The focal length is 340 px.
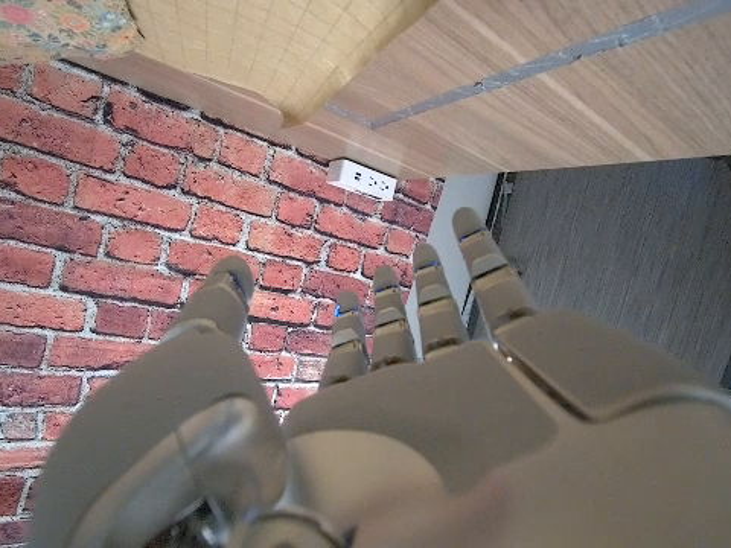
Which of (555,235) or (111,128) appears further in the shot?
(555,235)

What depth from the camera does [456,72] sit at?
0.31 metres

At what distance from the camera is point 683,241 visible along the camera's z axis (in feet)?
4.36

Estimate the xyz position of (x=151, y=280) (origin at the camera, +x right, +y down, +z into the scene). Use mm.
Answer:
(-412, 12, 611)

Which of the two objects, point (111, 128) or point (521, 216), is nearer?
point (111, 128)

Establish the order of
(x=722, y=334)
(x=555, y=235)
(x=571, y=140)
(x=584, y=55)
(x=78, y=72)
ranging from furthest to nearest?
(x=555, y=235), (x=722, y=334), (x=78, y=72), (x=571, y=140), (x=584, y=55)

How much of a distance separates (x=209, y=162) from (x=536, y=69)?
559mm

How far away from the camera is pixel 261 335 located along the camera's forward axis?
0.75m

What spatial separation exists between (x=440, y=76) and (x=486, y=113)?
0.259 ft

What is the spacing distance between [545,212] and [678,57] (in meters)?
1.64

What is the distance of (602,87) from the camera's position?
28.9 centimetres

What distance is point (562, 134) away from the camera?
38.5 cm

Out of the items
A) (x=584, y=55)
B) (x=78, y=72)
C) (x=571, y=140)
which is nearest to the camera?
(x=584, y=55)

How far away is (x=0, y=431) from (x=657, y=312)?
188.3 cm

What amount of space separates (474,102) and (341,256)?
0.51m

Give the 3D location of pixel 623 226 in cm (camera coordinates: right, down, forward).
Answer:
(102.4, -17.4, 147.6)

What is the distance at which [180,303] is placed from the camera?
647 millimetres

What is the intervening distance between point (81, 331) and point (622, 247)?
5.862 feet

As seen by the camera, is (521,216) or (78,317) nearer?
(78,317)

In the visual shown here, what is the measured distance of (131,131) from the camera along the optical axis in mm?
557

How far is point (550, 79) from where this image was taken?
0.29 metres

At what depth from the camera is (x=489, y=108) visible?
1.191 ft

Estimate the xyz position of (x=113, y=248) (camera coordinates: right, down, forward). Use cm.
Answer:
(-45.7, -4.2, 57.0)
